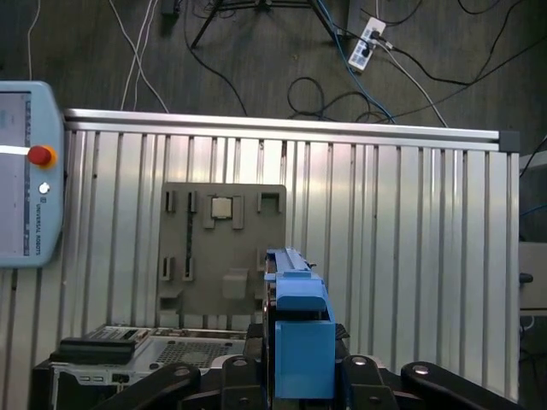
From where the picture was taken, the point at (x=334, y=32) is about 1.41 meters away.
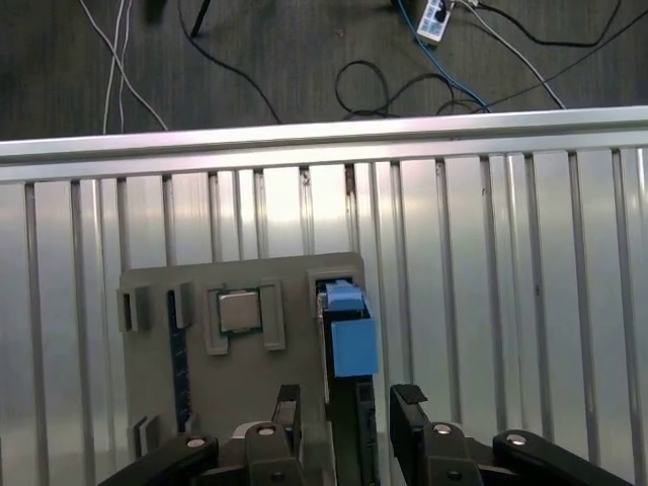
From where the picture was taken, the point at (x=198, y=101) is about 1.19 meters away.
